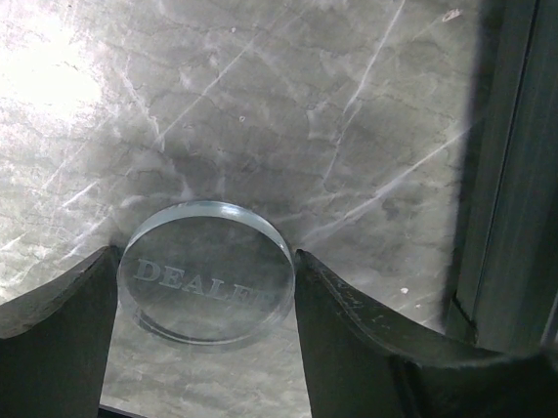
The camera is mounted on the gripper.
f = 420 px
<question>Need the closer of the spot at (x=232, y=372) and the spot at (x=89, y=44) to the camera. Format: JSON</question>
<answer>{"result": "spot at (x=89, y=44)"}</answer>
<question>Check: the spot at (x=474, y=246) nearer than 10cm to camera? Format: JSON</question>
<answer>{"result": false}</answer>
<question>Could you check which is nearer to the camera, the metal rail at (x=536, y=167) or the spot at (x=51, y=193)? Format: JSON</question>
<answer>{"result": "metal rail at (x=536, y=167)"}</answer>
